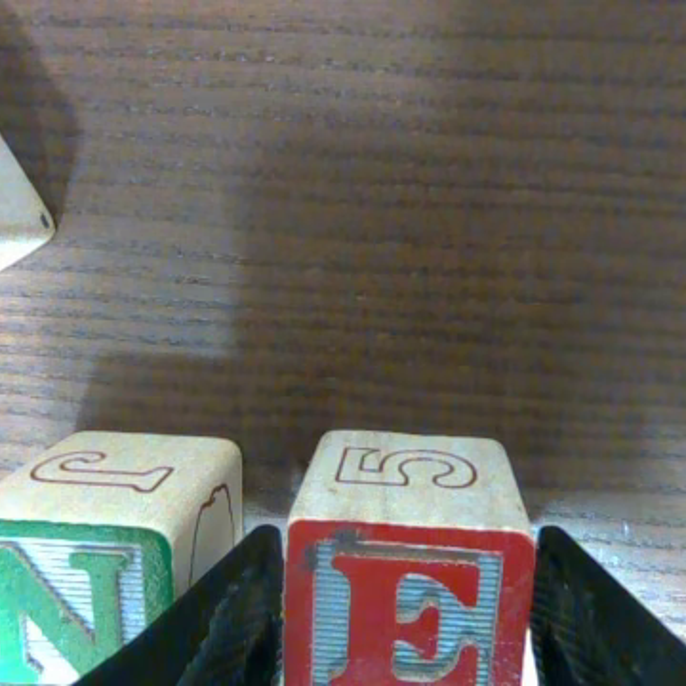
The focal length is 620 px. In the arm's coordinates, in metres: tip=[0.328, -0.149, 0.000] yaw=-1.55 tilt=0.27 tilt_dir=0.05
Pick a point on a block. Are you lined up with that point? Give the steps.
Block: pixel (410, 549)
Spot straight below the gripper: (395, 562)
Gap right in the image: about 0.002 m
Gap up in the image: about 0.013 m
Image right, in the arm's axes = (cos(yaw), sin(yaw)) = (cos(-1.55), sin(-1.55)) = (0.021, -1.000)
Image up, in the arm's axes = (-sin(yaw), cos(yaw)) = (1.000, 0.021)
Move = gap right * image right + gap up * image up = 0.002 * (0.021, -1.000) + 0.013 * (1.000, 0.021) = (0.013, -0.002) m
Target = tip + move = (0.328, -0.149) + (0.013, -0.002) = (0.341, -0.151) m
Length of the move = sqrt(0.013^2 + (-0.002)^2) = 0.013 m
Lined up (within 0.02 m)? 0.013 < 0.02, so yes
